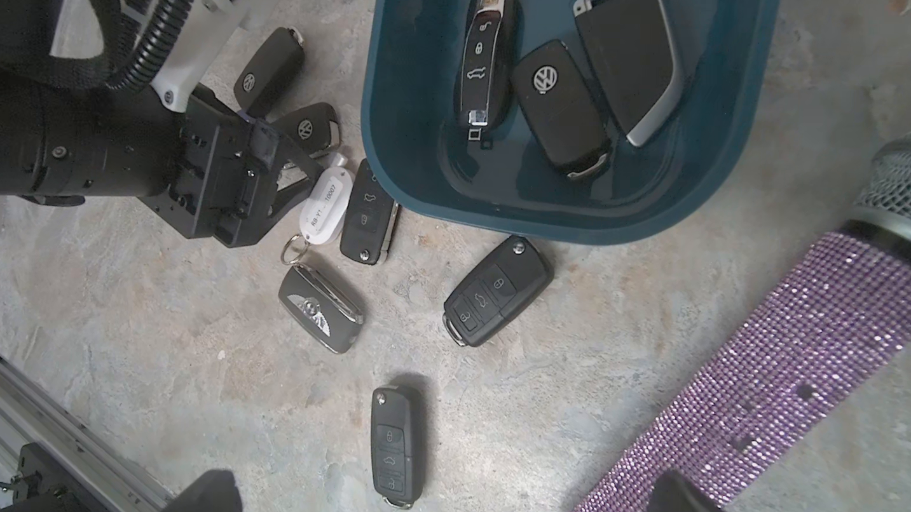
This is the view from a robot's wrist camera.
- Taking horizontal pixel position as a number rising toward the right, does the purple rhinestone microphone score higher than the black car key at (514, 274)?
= yes
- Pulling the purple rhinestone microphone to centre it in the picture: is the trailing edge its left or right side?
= right
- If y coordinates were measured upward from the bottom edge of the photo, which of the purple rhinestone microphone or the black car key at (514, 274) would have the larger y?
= the black car key
